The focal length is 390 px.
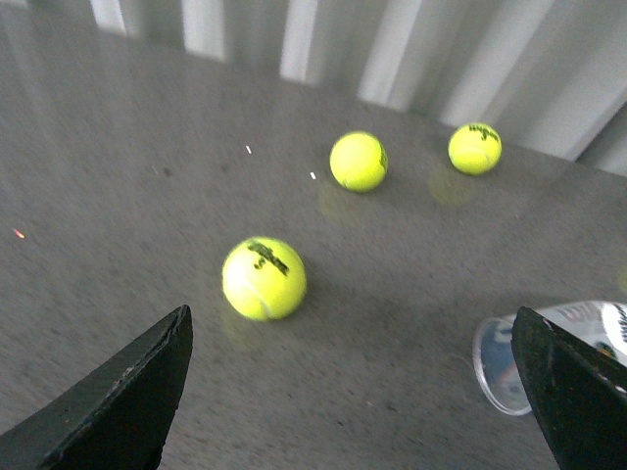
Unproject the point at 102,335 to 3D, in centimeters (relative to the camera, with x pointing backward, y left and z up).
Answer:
(-30.2, 16.4, -7.4)

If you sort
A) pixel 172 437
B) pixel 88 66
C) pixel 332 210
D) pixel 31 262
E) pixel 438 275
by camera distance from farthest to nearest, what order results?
pixel 88 66 → pixel 332 210 → pixel 438 275 → pixel 31 262 → pixel 172 437

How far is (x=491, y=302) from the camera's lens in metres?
0.41

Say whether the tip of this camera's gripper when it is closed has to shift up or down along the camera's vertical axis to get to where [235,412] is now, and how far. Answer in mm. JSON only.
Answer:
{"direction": "down", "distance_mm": 106}

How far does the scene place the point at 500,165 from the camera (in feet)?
1.97

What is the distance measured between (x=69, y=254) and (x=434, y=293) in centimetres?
34.8

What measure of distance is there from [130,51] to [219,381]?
20.64 inches

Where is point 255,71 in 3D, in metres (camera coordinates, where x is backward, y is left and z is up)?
(-0.622, 0.092, 0.270)

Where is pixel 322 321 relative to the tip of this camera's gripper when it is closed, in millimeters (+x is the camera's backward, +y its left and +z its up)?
(-249, 0, -51)

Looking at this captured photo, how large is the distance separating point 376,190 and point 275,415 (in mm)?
298

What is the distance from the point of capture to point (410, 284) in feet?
1.32

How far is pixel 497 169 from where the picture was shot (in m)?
0.59

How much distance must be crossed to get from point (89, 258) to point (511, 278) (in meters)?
0.43

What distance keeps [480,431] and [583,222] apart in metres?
0.39

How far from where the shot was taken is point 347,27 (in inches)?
22.53

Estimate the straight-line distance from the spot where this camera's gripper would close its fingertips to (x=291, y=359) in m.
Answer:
0.23

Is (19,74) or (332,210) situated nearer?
(332,210)

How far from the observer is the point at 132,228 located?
1.225 feet

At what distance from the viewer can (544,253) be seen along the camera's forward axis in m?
0.48

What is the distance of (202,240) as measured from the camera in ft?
1.25

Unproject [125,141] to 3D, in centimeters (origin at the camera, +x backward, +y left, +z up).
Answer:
(-45.1, 21.7, 11.5)

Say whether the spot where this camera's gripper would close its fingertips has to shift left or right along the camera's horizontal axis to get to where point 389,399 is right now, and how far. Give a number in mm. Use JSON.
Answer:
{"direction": "right", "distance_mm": 53}

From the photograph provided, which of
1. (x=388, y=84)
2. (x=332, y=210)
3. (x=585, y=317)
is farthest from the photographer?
(x=388, y=84)

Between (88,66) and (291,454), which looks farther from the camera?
(88,66)

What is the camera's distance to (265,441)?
0.917 feet

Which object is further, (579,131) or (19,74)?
(579,131)

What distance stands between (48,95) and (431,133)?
0.53 meters
